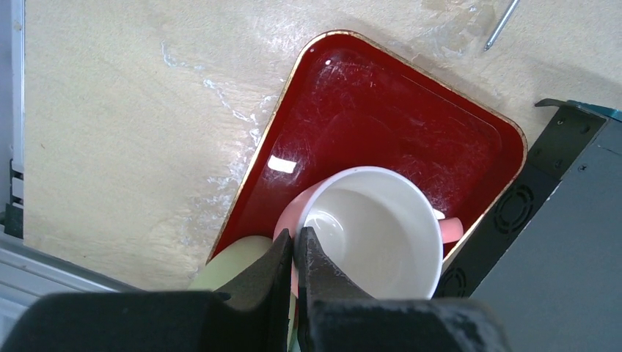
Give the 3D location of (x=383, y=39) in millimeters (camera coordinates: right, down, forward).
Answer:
(46, -93, 210)

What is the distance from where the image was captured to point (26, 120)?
0.259m

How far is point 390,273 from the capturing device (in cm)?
18.1

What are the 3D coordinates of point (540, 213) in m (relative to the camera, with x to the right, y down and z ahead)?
(0.143, 0.022, 0.198)

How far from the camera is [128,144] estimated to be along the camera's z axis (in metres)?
0.257

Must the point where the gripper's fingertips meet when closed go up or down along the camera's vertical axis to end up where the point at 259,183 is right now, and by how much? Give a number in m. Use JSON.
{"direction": "up", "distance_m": 0.021}

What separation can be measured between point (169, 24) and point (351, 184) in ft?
0.561

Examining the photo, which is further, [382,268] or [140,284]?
[140,284]

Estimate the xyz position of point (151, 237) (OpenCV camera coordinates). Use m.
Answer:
(-0.152, 0.054, 0.290)

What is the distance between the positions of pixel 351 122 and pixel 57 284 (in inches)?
13.45

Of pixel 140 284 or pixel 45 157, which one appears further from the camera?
pixel 140 284

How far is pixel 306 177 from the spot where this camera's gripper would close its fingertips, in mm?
105

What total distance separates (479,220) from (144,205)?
276 millimetres

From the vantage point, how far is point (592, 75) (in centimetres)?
20.5

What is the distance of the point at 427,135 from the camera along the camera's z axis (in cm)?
22.7

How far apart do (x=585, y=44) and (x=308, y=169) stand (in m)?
0.200

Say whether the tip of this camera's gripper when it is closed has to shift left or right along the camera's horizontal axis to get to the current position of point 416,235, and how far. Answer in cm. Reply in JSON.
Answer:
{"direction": "right", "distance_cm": 6.3}

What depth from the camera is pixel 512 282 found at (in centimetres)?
21.9

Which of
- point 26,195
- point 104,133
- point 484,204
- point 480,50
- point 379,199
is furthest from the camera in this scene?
point 26,195

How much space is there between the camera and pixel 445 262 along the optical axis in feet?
0.850

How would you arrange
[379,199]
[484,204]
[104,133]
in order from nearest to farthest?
[379,199], [484,204], [104,133]

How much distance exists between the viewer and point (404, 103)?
0.725 feet

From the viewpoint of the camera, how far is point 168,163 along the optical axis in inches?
10.25

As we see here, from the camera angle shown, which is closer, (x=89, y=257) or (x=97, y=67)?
(x=97, y=67)

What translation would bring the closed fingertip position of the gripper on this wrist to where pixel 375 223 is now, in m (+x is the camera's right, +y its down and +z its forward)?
(0.044, 0.002, 0.042)

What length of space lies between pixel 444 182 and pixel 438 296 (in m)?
0.222

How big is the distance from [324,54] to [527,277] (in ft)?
0.680
